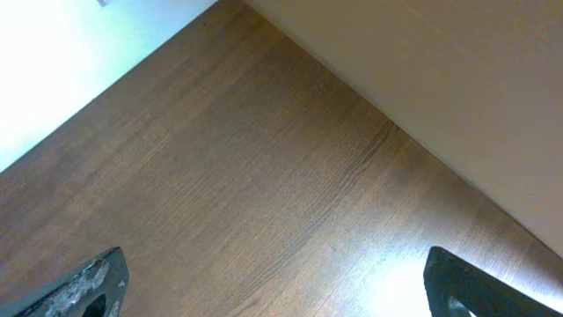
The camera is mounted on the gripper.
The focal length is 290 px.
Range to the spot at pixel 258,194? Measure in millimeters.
roughly 458 millimeters
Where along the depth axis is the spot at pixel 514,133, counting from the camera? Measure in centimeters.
roughly 36.0 centimeters
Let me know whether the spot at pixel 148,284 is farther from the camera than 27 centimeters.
yes
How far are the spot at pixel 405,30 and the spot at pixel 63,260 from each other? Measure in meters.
roughly 0.570 meters
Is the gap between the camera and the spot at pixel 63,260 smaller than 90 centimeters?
yes
